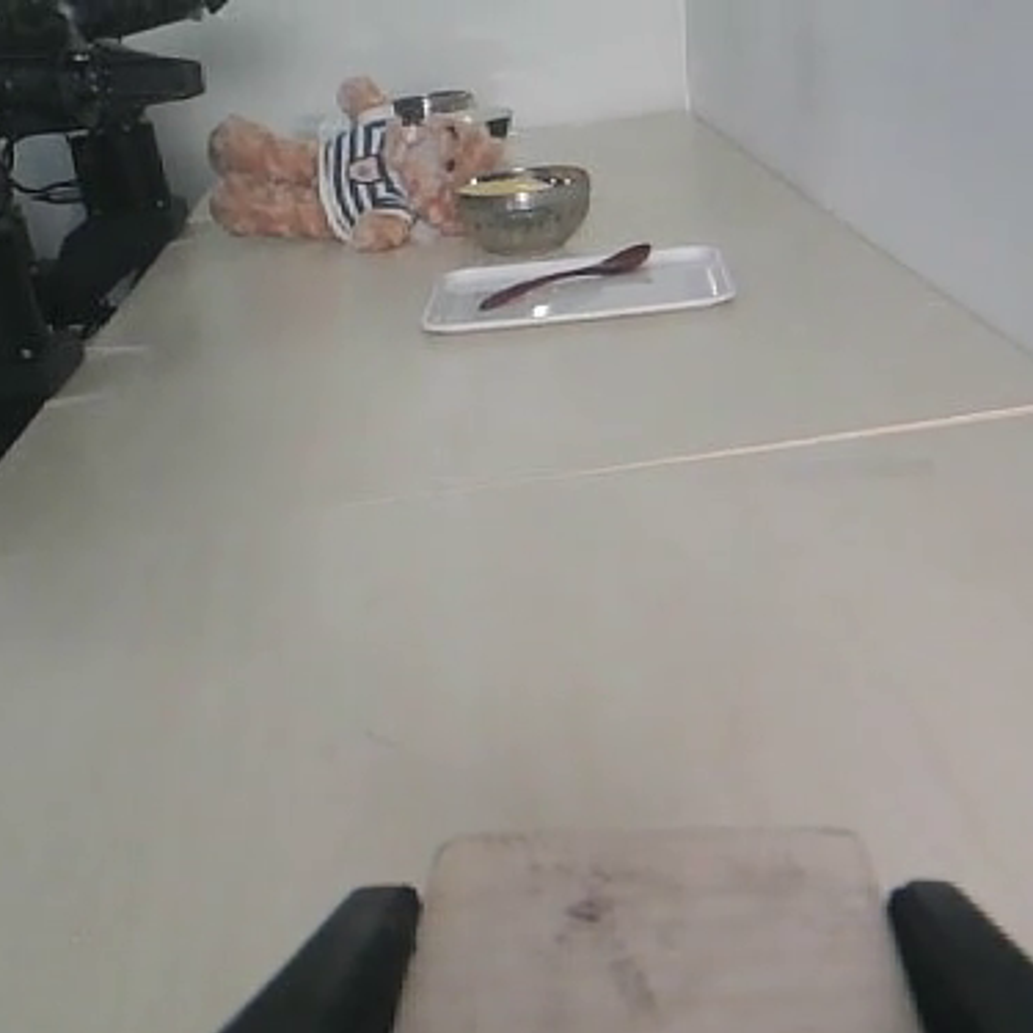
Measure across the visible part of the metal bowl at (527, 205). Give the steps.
Physical size ≈ 13.4 cm
Opposite edges: (458, 210), (588, 210)
Apparent size = 588 − 458 = 130 px
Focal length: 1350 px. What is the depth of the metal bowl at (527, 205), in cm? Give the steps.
Distance from the camera = focal length × physical size / apparent size = 1350 × 13.4 / 130 = 139.2 cm
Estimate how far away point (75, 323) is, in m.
1.40
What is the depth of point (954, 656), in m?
0.60
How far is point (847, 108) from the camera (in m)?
1.27
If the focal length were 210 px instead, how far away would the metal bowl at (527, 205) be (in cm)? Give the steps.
Distance from the camera = focal length × physical size / apparent size = 210 × 13.4 / 130 = 21.6 cm
